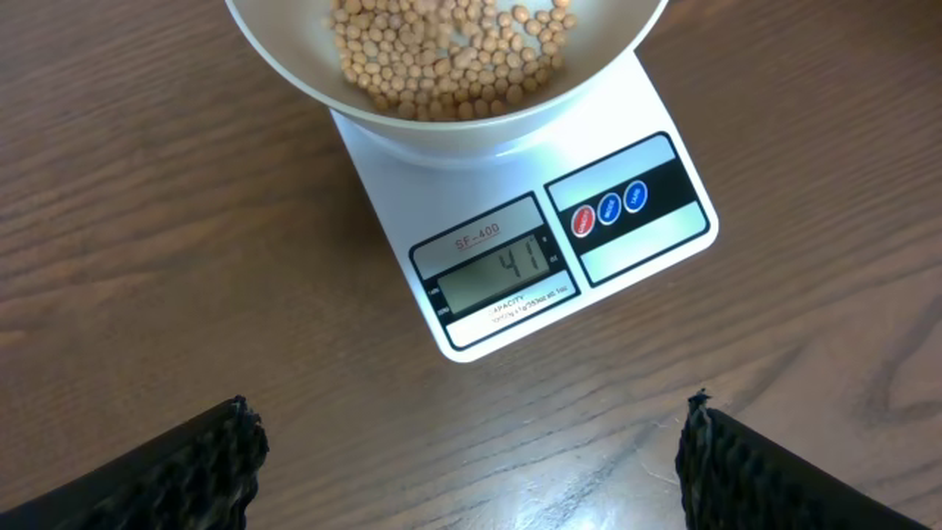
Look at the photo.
Would you say the scale at column 646, row 258 is left or right of the gripper?
right
What's the approach-axis offset to the scale at column 646, row 258 from the fingertips? Roughly is fine.
14 cm
